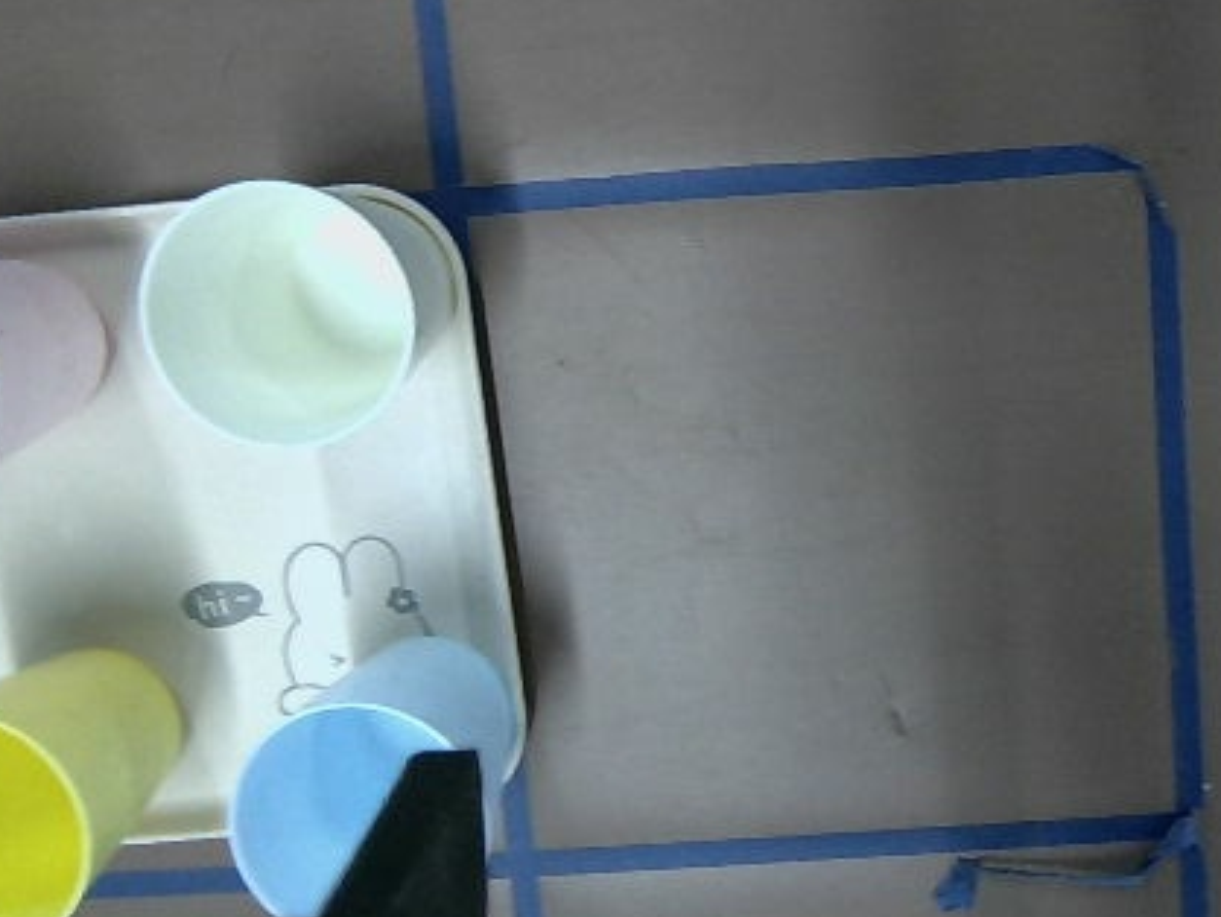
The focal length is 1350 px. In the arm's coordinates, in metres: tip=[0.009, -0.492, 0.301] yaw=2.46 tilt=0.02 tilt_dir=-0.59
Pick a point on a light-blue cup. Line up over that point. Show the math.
Light-blue cup: at (319, 778)
Going straight down, the gripper lands at: (857, 359)
Gap right in the image ≈ -0.178 m
Gap up in the image ≈ -0.129 m
Image right, in the arm's axes = (cos(yaw), sin(yaw)) = (cos(2.46), sin(2.46)) = (-0.777, 0.630)
Image up, in the arm's axes = (-sin(yaw), cos(yaw)) = (-0.630, -0.777)
Move = gap right × image right + gap up × image up = -0.178 × (-0.777, 0.630) + (-0.129) × (-0.630, -0.777) = (0.220, -0.012) m
Target = tip + move = (0.009, -0.492) + (0.220, -0.012) = (0.229, -0.504) m
Length of the move = √(0.220² + (-0.012)²) = 0.220 m
Lined up before moving (within 0.02 m)? 0.220 ≥ 0.02, so no
